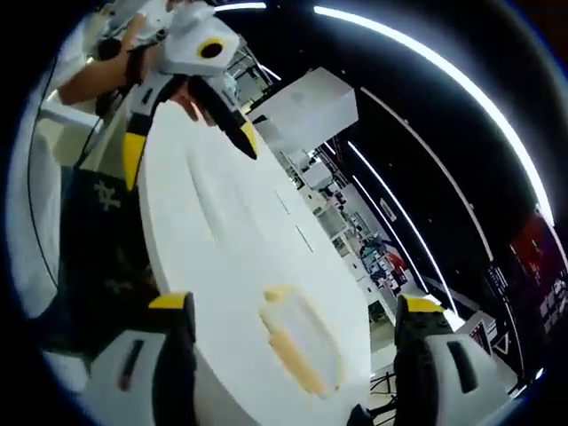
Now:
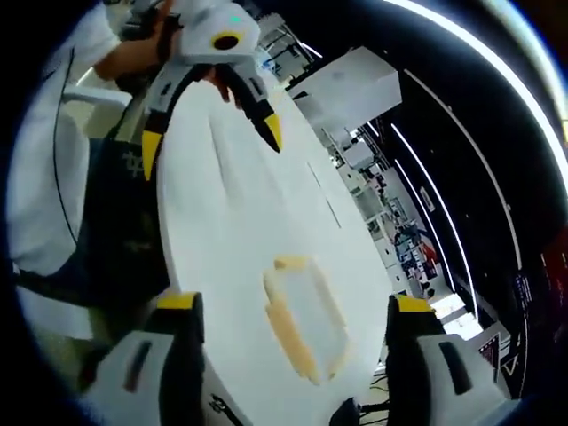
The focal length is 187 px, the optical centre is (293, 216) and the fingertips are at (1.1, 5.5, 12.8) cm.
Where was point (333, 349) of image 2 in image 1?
[332, 365]
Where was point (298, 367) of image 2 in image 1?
[306, 386]
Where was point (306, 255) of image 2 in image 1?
[289, 282]
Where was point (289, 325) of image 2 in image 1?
[292, 351]
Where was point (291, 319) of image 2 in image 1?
[293, 345]
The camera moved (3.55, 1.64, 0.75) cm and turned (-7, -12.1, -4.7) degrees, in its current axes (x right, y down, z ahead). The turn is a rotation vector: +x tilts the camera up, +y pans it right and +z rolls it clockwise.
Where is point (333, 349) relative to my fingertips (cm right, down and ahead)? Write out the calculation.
Match in image 1: (332, 365)
Lens distortion: too large to triangulate
Estimated depth ~ 26.9 cm
Right of the camera ~ 7.1 cm
Down from the camera ~ 24.0 cm
From the fingertips = (right, down, depth) - fingertips = (7.1, 24.0, 26.9) - (1.1, 5.5, 12.8) = (6.0, 18.5, 14.1) cm
Is that point where the fingertips would close? no
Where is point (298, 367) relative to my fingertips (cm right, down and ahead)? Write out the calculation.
Match in image 1: (306, 386)
Lens distortion: significant, but it mostly cancels in the depth
Corrected for the turn = (306, 386) rotated by (7, 12.1, 4.7) degrees = (331, 354)
Shift in x = 331 - 298 = 33 px
Pixels from centre = 331 - 293 = 38 px
Depth = (focal length * move right - pixels from centre * move ahead) / shift = (187 * 3.55 - 38 * 0.75) / 33 = (663.85 - 28.5) / 33 = 635.35 / 33 = 19.3 cm
Right of the camera ~ 0.6 cm
Down from the camera ~ 20.6 cm
From the fingertips = (right, down, depth) - fingertips = (0.6, 20.6, 19.3) - (1.1, 5.5, 12.8) = (-0.5, 15.1, 6.5) cm
Is that point where the fingertips would close? no
